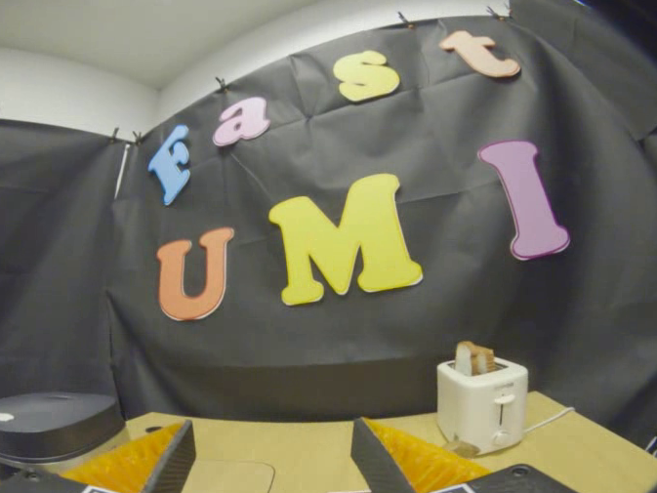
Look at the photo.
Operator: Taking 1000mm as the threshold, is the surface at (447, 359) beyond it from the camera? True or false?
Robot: False
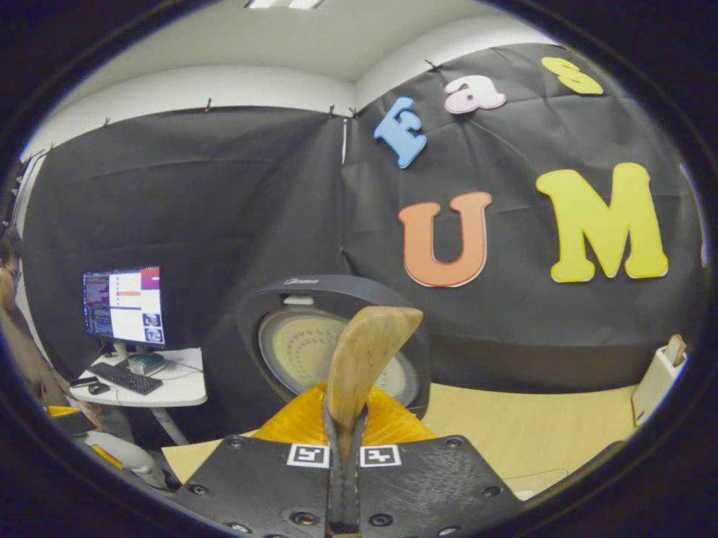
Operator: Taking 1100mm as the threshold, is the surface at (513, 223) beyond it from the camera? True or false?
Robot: False
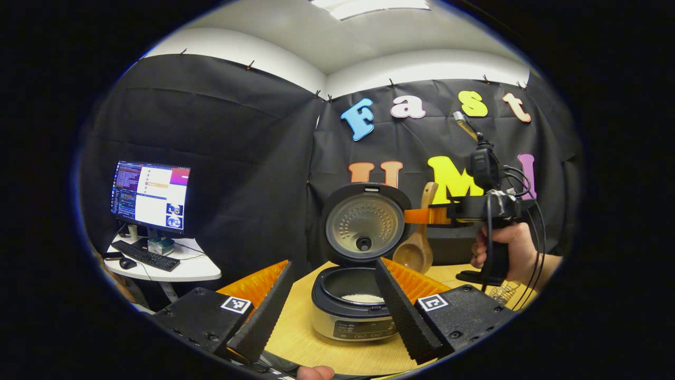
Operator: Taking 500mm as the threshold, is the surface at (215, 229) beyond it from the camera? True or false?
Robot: True
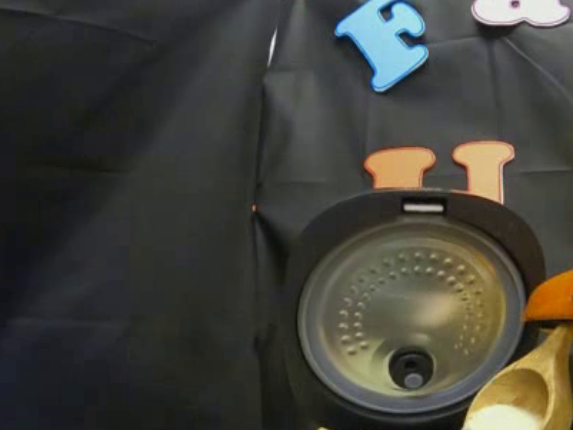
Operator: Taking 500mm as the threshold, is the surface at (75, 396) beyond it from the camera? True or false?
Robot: True
